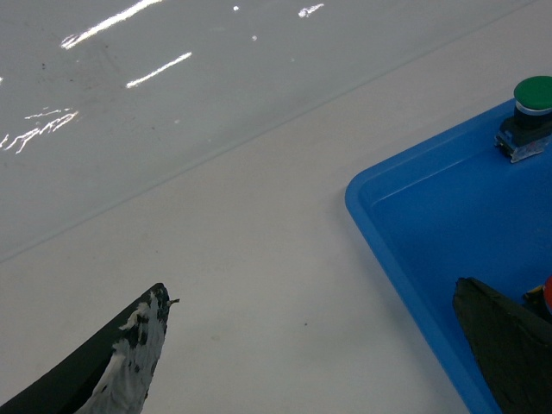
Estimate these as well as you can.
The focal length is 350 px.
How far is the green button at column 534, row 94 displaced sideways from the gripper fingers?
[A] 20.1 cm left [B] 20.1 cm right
[B]
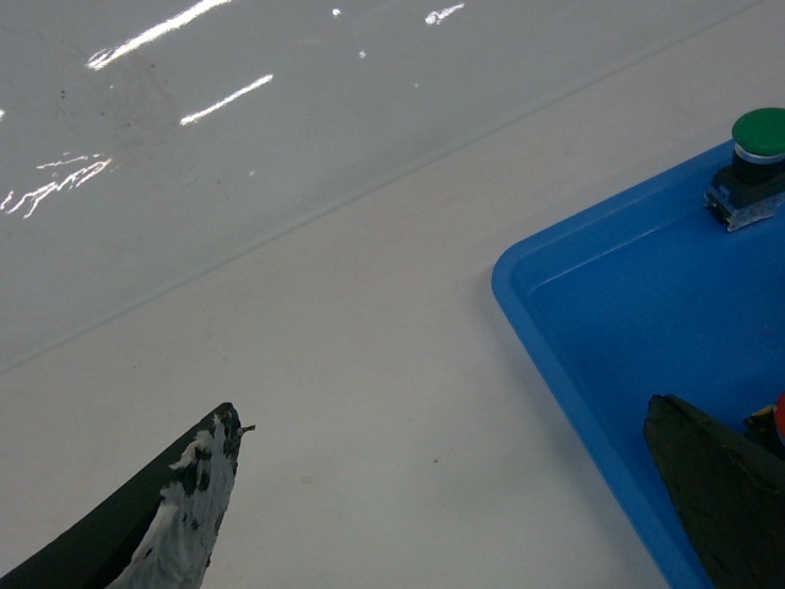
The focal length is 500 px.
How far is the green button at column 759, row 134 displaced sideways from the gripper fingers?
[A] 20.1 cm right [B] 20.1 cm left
[A]
